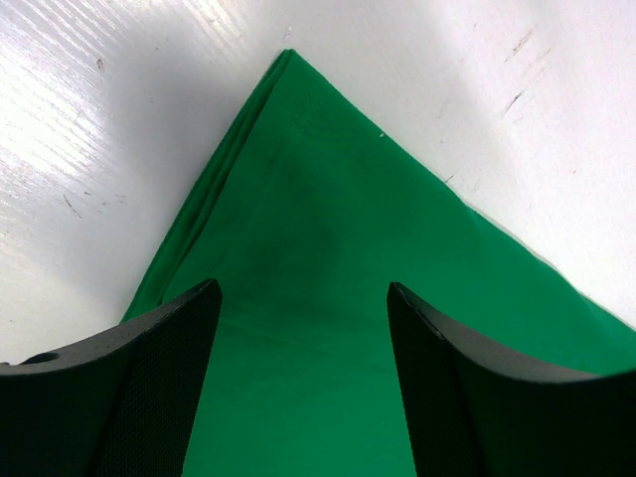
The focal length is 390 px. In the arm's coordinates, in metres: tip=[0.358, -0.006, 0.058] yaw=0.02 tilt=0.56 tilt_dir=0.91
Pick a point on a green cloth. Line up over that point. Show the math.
Green cloth: pixel (308, 213)
Spot straight below the gripper: (268, 235)
Gap right in the image ≈ 0.020 m
Gap up in the image ≈ 0.010 m
Image right, in the arm's axes = (cos(yaw), sin(yaw)) = (cos(0.02), sin(0.02)) = (1.000, 0.020)
Image up, in the arm's axes = (-sin(yaw), cos(yaw)) = (-0.020, 1.000)
Move = gap right × image right + gap up × image up = 0.020 × (1.000, 0.020) + 0.010 × (-0.020, 1.000) = (0.020, 0.010) m
New position = tip + move = (0.358, -0.006) + (0.020, 0.010) = (0.378, 0.004) m
Length of the move = √(0.020² + 0.010²) = 0.022 m
Lined up before the move (within 0.02 m)? 0.022 ≥ 0.02, so no
